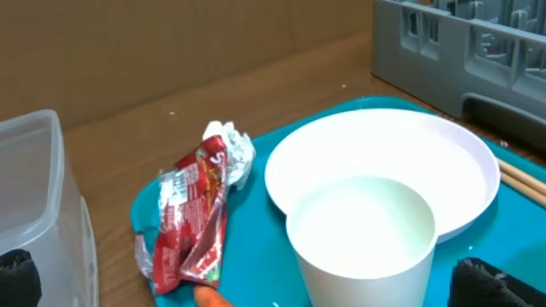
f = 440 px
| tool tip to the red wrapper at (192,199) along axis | 229 mm. |
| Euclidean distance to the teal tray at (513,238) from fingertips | 285 mm. |
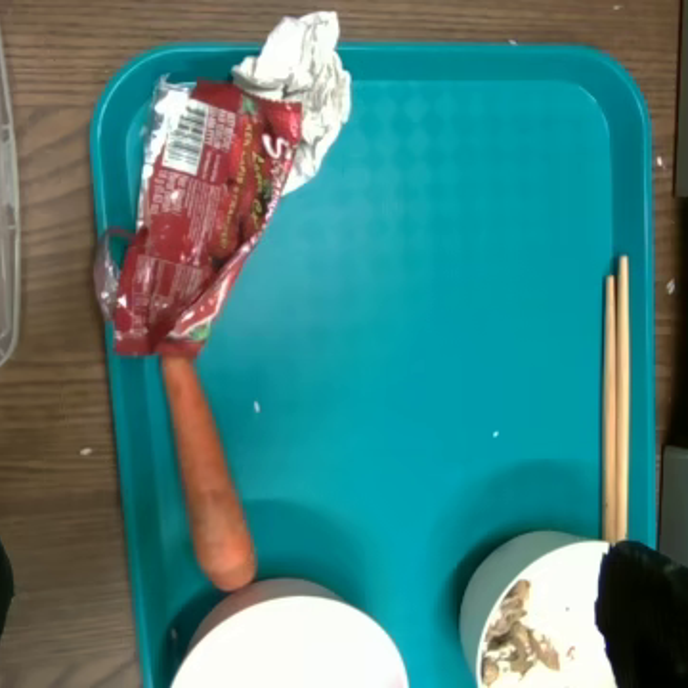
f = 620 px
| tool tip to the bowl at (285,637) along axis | 135 mm. |
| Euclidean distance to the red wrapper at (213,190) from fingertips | 230 mm. |
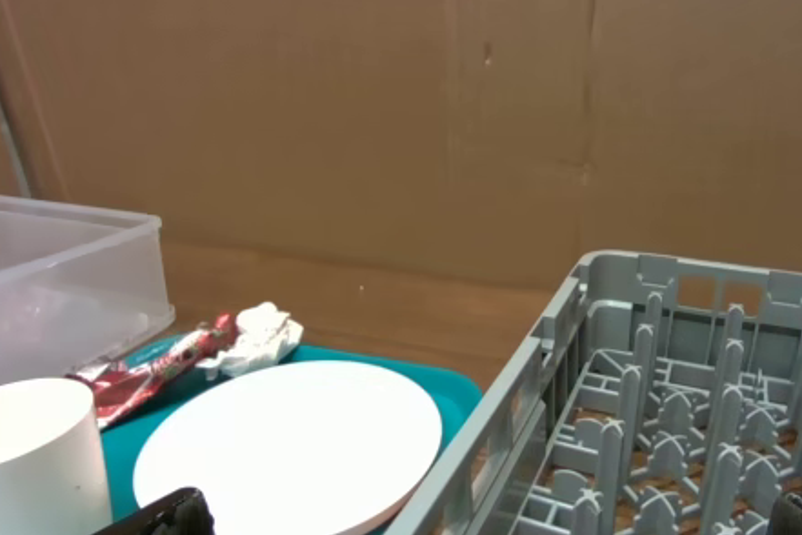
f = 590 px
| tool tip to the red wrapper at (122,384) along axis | 294 mm. |
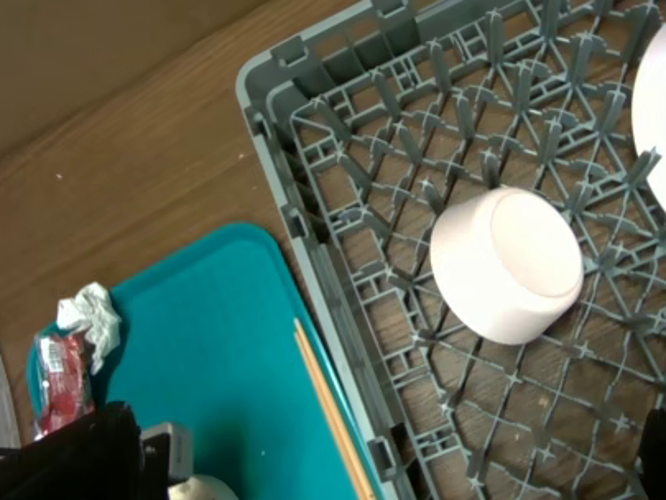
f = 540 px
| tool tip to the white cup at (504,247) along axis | 255 mm. |
